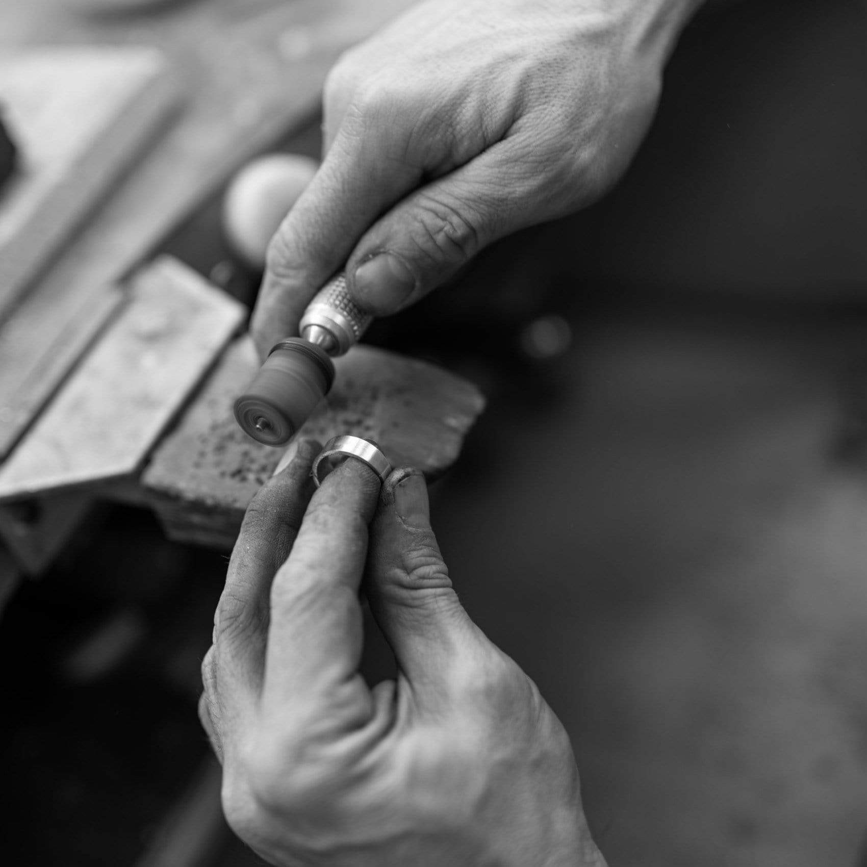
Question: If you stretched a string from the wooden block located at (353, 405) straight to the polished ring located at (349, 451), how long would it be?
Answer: 5.7 cm

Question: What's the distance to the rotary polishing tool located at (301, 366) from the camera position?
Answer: 36.4 cm

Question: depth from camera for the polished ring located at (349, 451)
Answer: 35.6 cm

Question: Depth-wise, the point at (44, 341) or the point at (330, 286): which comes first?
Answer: The point at (330, 286)

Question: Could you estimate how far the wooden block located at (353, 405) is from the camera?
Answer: 41.1 cm

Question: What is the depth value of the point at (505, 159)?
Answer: 38.3 cm

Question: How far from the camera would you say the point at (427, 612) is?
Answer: 34.1 cm

